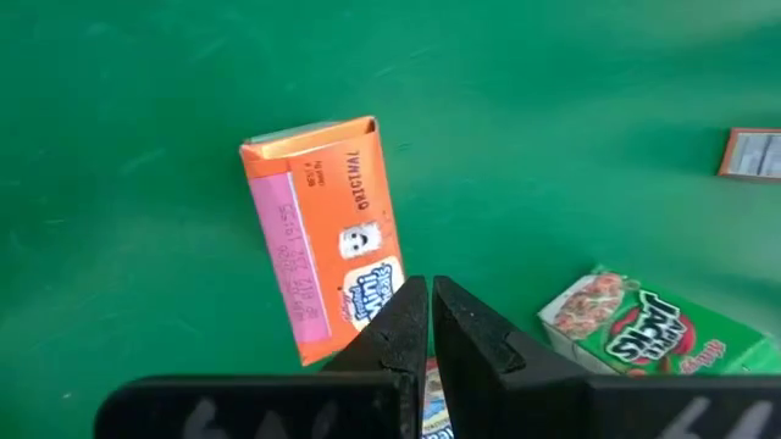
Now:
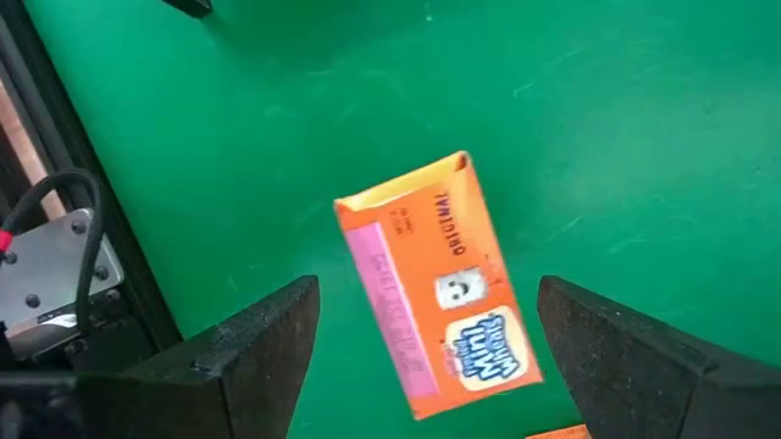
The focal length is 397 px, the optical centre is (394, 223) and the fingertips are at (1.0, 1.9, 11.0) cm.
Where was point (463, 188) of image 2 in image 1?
[371, 149]
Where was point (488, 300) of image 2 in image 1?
[382, 251]
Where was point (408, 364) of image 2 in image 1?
[303, 312]
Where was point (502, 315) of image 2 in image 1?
[390, 264]
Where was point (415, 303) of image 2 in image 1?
[318, 253]
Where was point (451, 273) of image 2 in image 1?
[355, 225]
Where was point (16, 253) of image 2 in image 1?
out of view
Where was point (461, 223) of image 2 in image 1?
[367, 181]
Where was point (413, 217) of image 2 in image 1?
[325, 171]
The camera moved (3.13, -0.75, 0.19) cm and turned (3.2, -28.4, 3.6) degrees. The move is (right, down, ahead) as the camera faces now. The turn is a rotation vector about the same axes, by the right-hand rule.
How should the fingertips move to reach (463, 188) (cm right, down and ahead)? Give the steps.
Match in image 1: (371, 149)
Lens distortion: small
With the camera's turn undone = (371, 149) rotated by (-3.2, 28.4, -3.6) degrees = (574, 161)
Shift in x = 574 - 463 = 111 px
Pixels from centre = 574 - 394 = 180 px
Depth = (focal length · move right - pixels from centre · move ahead) / shift = (397 · 3.13 - 180 · 0.19) / 111 = (1242.61 - 34.2) / 111 = 1208.41 / 111 = 10.9 cm
Right of the camera = (x - centre x) · depth / focal length = (463 - 394) · 10.9 / 397 = 1.9 cm
Down from the camera = (y - centre y) · depth / focal length = (188 - 223) · 10.9 / 397 = -1.0 cm
From the fingertips = (right, down, depth) - fingertips = (1.9, -1.0, 10.9) - (1.0, 1.9, 11.0) = (0.9, -2.9, -0.1) cm
Would closing now pinch that exact spot? no
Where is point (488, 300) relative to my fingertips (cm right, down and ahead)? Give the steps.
Match in image 1: (382, 251)
Lens distortion: small
With the camera's turn undone = (382, 251) rotated by (-3.2, 28.4, -3.6) degrees = (597, 273)
Shift in x = 597 - 488 = 109 px
Pixels from centre = 597 - 394 = 203 px
Depth = (focal length · move right - pixels from centre · move ahead) / shift = (397 · 3.13 - 203 · 0.19) / 109 = (1242.61 - 38.57) / 109 = 1204.04 / 109 = 11.0 cm
Right of the camera = (x - centre x) · depth / focal length = (488 - 394) · 11.0 / 397 = 2.6 cm
Down from the camera = (y - centre y) · depth / focal length = (300 - 223) · 11.0 / 397 = 2.1 cm
From the fingertips = (right, down, depth) - fingertips = (2.6, 2.1, 11.0) - (1.0, 1.9, 11.0) = (1.6, 0.2, 0.0) cm
Would closing now pinch that exact spot? yes
